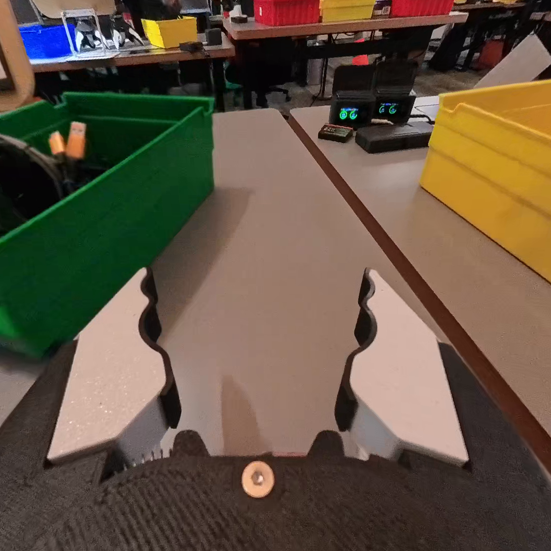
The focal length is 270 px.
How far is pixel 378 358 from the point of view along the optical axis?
0.263 ft

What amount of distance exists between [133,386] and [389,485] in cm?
6.0

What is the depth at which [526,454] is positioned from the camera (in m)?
0.059

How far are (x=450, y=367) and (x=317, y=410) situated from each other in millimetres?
116

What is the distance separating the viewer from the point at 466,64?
4.200 metres

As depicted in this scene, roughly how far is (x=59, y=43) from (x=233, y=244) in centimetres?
191.4

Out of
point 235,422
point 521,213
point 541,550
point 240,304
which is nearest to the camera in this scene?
point 541,550

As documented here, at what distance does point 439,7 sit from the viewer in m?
1.517

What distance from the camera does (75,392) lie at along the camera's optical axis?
2.52 inches

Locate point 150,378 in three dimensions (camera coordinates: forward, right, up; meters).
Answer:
(0.069, -0.033, -0.027)

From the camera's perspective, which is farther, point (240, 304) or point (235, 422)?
point (240, 304)

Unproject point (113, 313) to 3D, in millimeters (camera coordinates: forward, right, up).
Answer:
(90, -56, -14)

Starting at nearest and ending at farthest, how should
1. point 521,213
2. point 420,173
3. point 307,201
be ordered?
point 521,213 → point 307,201 → point 420,173

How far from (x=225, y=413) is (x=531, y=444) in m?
0.182

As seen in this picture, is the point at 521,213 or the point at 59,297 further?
the point at 521,213

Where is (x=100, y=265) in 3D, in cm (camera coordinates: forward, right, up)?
(20.8, -13.9, 0.7)

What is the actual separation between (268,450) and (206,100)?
0.347 meters

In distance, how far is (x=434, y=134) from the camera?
34.6 centimetres

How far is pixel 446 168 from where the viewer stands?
0.342 meters

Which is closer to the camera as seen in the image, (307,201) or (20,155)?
(20,155)

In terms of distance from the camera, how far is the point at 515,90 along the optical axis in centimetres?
34.7

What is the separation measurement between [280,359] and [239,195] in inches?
9.63

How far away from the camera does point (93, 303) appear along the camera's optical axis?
211mm
